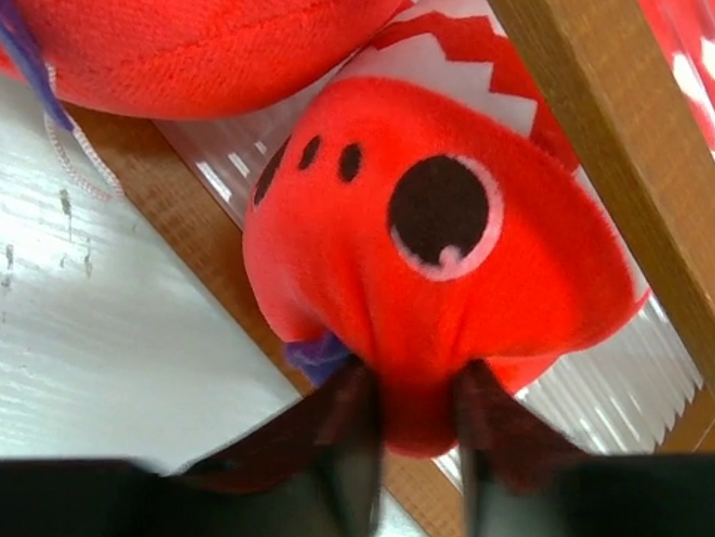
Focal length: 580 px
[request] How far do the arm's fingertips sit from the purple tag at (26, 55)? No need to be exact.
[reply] 10 cm
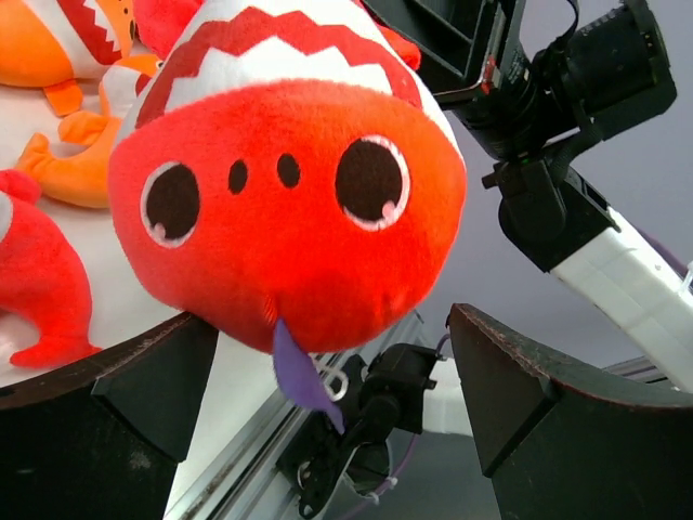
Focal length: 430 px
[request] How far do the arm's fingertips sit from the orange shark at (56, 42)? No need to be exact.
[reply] 42 cm
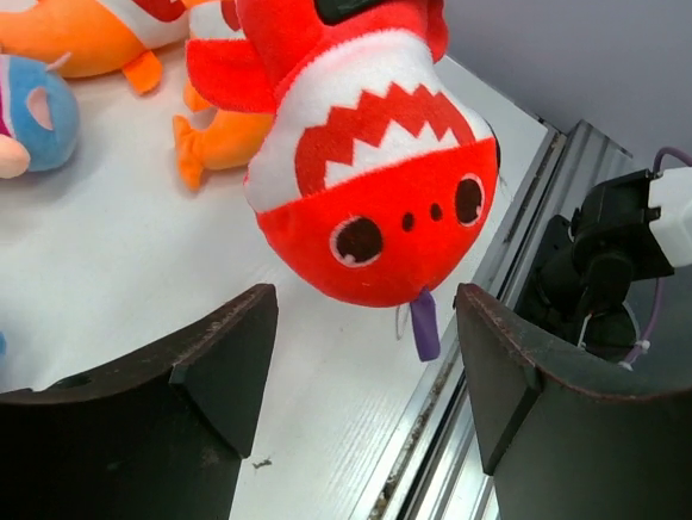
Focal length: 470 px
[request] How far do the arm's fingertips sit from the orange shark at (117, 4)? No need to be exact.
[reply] 39 cm
